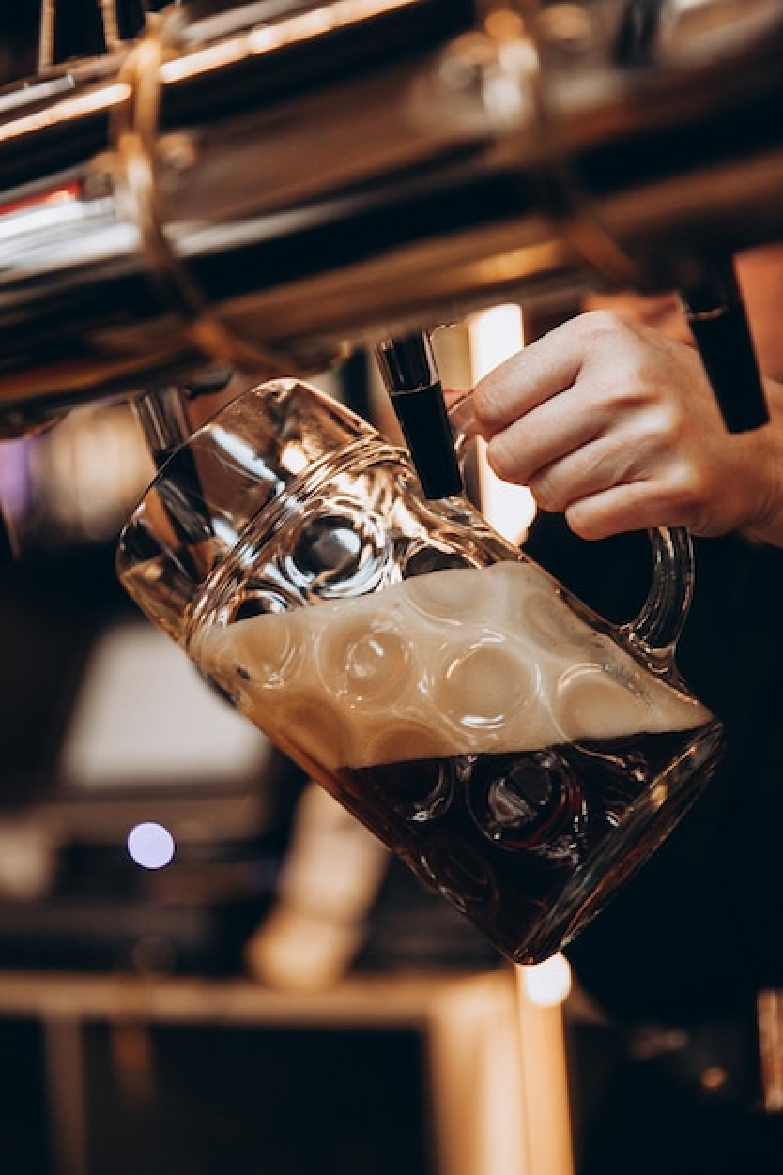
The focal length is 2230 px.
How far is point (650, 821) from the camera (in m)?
0.663
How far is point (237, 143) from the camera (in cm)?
43.9
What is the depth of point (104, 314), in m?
0.458
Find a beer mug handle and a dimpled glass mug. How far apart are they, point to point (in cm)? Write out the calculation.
Beer mug handle: pixel (663, 567), depth ≈ 69.2 cm
Dimpled glass mug: pixel (423, 661), depth ≈ 64.3 cm
Difference in the image plane ≈ 8.0 cm
Depth difference = 69.2 − 64.3 = 4.9 cm
Total distance = √(difference in the image plane² + depth difference²) = √(8.0² + 4.9²) = 9.4 cm
